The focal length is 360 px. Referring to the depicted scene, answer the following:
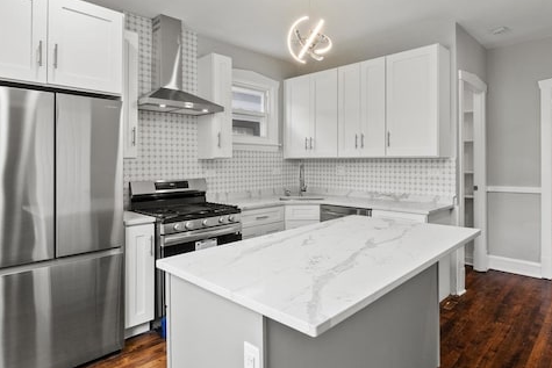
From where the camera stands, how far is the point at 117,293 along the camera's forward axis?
2.57 meters

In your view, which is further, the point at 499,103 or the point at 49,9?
the point at 499,103

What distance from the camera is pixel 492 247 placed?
14.0ft

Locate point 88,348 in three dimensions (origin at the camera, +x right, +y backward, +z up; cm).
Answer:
(-121, -246, -107)

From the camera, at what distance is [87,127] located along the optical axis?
2354 millimetres

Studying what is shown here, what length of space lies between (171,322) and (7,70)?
5.72 ft

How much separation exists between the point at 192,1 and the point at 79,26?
3.33 ft

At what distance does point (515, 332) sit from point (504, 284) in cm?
116

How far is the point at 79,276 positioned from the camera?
239cm

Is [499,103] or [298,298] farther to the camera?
[499,103]

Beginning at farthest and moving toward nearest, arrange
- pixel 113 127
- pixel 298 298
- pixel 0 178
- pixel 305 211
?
1. pixel 305 211
2. pixel 113 127
3. pixel 0 178
4. pixel 298 298

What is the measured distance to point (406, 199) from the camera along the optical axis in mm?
3899

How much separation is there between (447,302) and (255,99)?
3.03 m

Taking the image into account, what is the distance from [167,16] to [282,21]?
1.08 meters

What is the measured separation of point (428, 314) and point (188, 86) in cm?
299

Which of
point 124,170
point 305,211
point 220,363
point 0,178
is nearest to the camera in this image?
point 220,363

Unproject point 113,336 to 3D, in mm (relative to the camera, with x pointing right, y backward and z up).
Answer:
(-1104, -2569, -1032)

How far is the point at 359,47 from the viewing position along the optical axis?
163 inches

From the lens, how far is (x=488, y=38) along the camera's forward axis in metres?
3.83

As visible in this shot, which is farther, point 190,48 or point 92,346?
point 190,48

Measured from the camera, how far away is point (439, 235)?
2022 mm

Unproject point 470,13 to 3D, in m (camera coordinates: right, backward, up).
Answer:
(1.81, -3.18, 1.59)

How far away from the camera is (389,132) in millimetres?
3610
